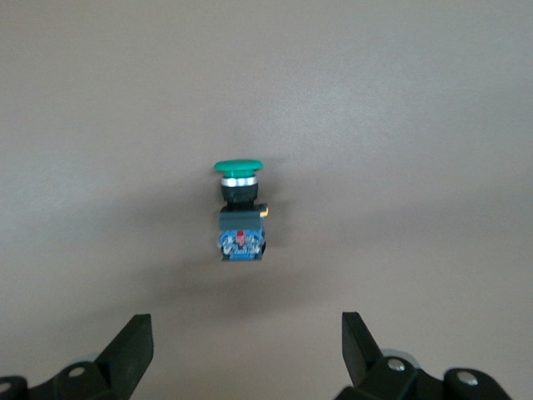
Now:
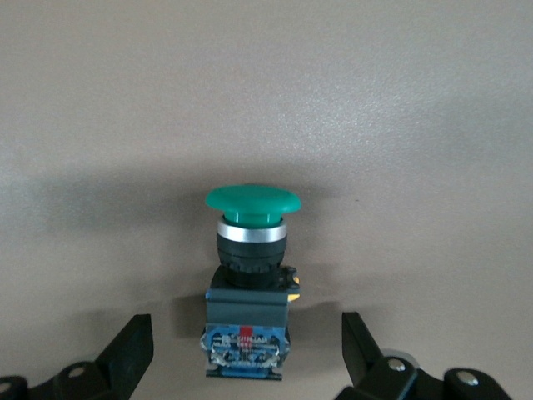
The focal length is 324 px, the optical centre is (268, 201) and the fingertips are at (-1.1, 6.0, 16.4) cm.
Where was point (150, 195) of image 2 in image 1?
[182, 170]
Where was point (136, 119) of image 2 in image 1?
[165, 121]
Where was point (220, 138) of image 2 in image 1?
[218, 135]
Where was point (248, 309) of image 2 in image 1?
[240, 221]
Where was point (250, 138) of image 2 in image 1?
[235, 134]
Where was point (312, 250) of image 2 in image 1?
[275, 193]
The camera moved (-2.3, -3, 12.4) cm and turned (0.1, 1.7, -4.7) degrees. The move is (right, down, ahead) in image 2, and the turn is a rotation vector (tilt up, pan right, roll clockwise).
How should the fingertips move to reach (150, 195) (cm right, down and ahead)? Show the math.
In image 1: (182, 170)
Lens distortion: small
Corrected for the turn = (182, 170) rotated by (-0.1, -1.7, 4.7) degrees = (174, 163)
Parallax in y = 163 - 195 = -32 px
Pixels from centre = 163 - 201 = -38 px
Depth = (focal length * move down - pixels from centre * move ahead) / parallax = (324 * (-3) - (-38) * 12.4) / (-32) = (-972 - (-471.2)) / (-32) = -500.8 / (-32) = 15.7 cm
Right of the camera = (x - centre x) * depth / focal length = (150 - 268) * 15.7 / 324 = -5.7 cm
Down from the camera = (y - centre y) * depth / focal length = (195 - 201) * 15.7 / 324 = -0.3 cm
Offset = (right, down, depth) - fingertips = (-5.7, -0.3, 15.7) - (-1.1, 6.0, 16.4) = (-4.6, -6.3, -0.7) cm
Between the fingers? no
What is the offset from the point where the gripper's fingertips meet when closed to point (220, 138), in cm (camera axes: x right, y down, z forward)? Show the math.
In image 1: (218, 135)
Lens distortion: small
Corrected for the turn = (218, 135) rotated by (-0.1, -1.7, 4.7) degrees = (214, 131)
Parallax in y = 131 - 138 = -7 px, too small to triangulate
Depth by eye ≈ 15.0 cm
Right of the camera = (x - centre x) * depth / focal length = (220 - 268) * 15.0 / 324 = -2.2 cm
Down from the camera = (y - centre y) * depth / focal length = (138 - 201) * 15.0 / 324 = -2.9 cm
Offset = (right, down, depth) - fingertips = (-2.2, -2.9, 15.0) - (-1.1, 6.0, 16.4) = (-1.1, -8.9, -1.4) cm
Between the fingers? no
